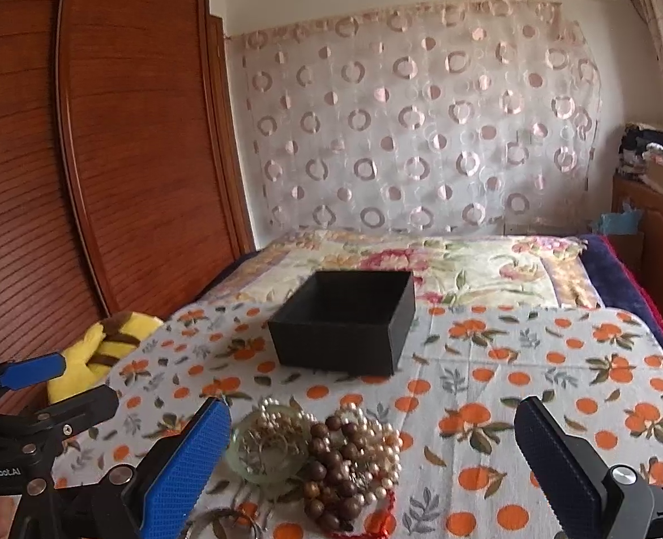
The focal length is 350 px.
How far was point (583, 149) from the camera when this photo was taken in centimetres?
161.0

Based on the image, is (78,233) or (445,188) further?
(445,188)

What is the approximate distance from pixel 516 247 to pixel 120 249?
139.1 cm

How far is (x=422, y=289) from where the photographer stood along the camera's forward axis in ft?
3.48

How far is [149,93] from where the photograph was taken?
0.98 meters

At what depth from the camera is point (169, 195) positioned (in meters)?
1.14

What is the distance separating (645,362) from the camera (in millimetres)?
239

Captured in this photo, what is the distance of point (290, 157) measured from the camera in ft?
7.49

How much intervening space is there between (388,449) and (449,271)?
997 mm

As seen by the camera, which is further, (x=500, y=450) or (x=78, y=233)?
(x=78, y=233)

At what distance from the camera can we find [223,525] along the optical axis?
19.2 cm

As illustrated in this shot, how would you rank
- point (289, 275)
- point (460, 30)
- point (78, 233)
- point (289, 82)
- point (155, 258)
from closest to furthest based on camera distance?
point (78, 233), point (155, 258), point (289, 275), point (460, 30), point (289, 82)

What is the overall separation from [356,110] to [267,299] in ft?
4.84

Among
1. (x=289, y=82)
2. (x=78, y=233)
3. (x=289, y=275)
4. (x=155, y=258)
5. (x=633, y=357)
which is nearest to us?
(x=633, y=357)

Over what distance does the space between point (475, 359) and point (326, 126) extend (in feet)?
6.84

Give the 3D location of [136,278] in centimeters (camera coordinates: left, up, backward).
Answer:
(62.4, -1.4, -98.7)

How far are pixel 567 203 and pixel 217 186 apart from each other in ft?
6.38

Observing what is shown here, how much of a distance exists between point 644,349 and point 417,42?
6.863 feet

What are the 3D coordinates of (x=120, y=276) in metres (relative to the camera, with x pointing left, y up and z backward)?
(0.647, -0.005, -0.926)

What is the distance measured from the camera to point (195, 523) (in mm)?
193

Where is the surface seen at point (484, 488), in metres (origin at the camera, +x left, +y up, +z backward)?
(-0.101, -0.148, -0.185)

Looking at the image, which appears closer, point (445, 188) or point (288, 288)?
point (288, 288)

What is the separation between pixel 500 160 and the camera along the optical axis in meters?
1.86
